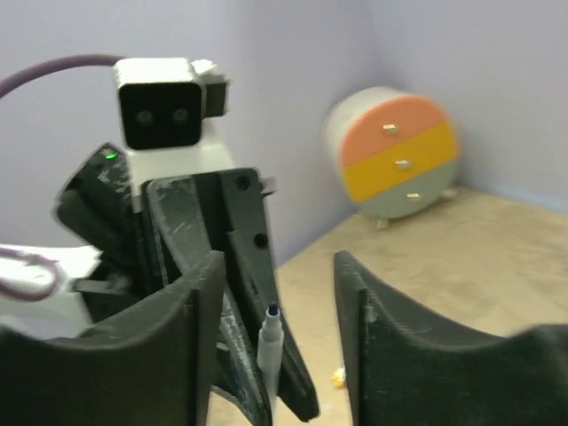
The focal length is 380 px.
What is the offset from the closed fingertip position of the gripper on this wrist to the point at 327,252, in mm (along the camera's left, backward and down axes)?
(-94, -677, 67)

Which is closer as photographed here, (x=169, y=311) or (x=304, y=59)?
(x=169, y=311)

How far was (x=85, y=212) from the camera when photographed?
25.8 centimetres

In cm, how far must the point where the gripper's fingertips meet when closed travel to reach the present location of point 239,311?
4.1

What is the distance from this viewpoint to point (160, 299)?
0.311 feet

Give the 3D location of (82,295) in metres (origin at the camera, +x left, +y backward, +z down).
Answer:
(0.160, -0.302, 0.066)

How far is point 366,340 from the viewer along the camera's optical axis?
103mm

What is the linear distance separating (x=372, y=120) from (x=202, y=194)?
1.843ft

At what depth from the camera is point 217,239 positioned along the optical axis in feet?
0.641

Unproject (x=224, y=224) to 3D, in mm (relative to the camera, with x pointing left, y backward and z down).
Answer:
(30, -196, 6)

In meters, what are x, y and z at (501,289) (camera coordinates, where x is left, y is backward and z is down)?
(-0.336, -0.586, 0.119)

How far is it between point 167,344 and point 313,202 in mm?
830

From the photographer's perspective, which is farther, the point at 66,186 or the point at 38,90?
the point at 38,90

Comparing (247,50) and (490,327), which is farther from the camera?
(247,50)

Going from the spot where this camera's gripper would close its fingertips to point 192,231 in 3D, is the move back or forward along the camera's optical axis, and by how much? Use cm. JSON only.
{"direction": "forward", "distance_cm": 3.6}

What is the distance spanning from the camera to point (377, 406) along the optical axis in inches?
3.60

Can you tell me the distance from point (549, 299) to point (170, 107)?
1.924 ft

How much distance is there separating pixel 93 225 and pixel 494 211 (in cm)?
71.2

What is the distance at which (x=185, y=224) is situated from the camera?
18.6 cm

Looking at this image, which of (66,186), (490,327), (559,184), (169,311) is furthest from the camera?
(559,184)

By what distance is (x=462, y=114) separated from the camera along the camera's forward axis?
2.492 ft

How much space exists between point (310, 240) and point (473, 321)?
1.435 feet

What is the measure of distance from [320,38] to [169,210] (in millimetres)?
722

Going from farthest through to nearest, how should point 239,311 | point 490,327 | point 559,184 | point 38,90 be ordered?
point 559,184 > point 38,90 > point 490,327 > point 239,311

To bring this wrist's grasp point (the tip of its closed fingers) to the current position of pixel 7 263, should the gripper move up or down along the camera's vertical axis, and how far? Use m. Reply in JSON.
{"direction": "down", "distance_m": 0.026}

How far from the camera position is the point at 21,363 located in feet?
0.137

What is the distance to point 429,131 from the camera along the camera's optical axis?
0.716 m
